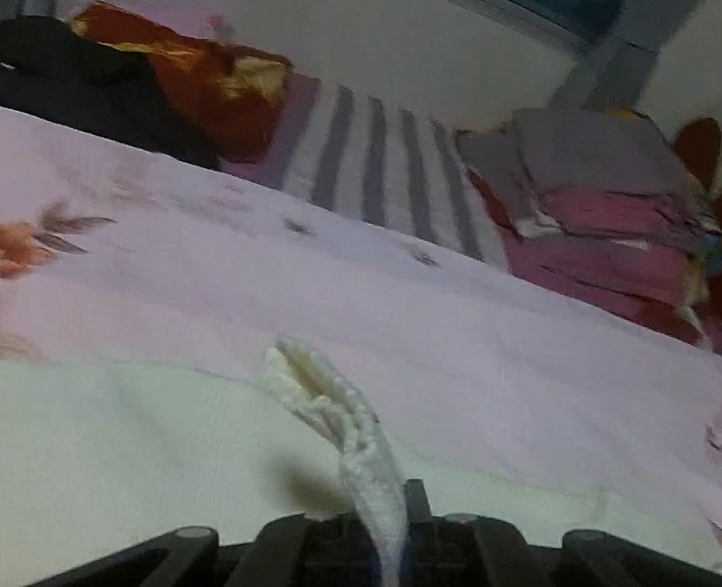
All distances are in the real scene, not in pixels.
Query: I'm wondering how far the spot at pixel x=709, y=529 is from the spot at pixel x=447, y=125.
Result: Roughly 163.3 cm
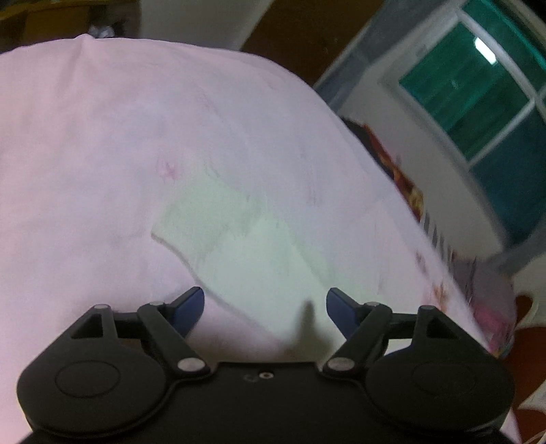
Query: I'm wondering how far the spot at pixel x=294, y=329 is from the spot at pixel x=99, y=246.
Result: Roughly 12.1 cm
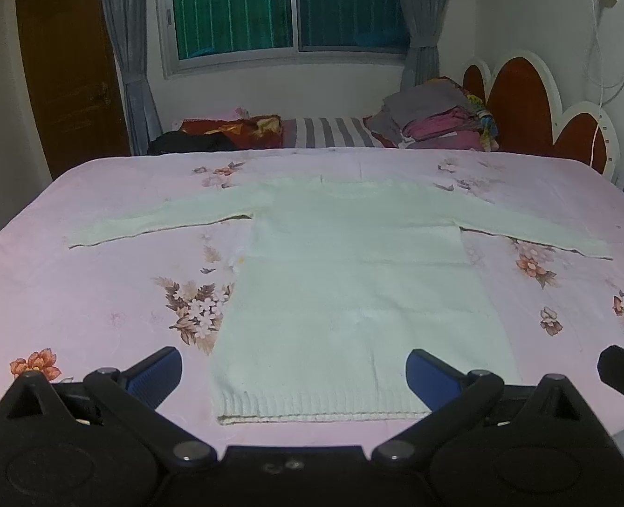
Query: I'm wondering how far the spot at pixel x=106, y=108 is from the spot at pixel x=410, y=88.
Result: Roughly 203.5 cm
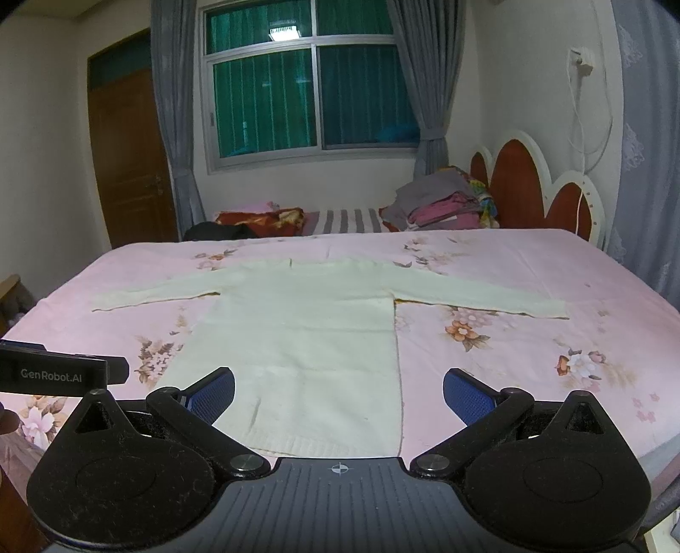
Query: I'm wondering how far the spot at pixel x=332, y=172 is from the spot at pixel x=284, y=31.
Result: Roughly 122.2 cm
